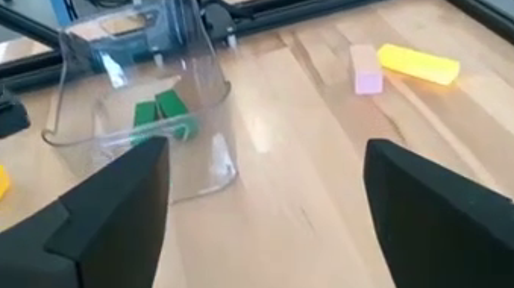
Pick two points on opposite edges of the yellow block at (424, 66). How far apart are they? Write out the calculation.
True span ≈ 8.8 cm
Endpoints: (378, 55), (456, 74)
Span in the image = √((456 - 378)² + (74 - 55)²) = 80 px
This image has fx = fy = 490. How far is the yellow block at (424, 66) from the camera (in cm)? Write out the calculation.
Depth = focal length × true span / span in the image = 490 × 8.8 / 80 = 53.9 cm
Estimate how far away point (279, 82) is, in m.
0.599
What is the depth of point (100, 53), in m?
0.659
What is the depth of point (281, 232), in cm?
41.5
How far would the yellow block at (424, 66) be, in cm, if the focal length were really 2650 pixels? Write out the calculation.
Depth = focal length × true span / span in the image = 2650 × 8.8 / 80 = 291.5 cm
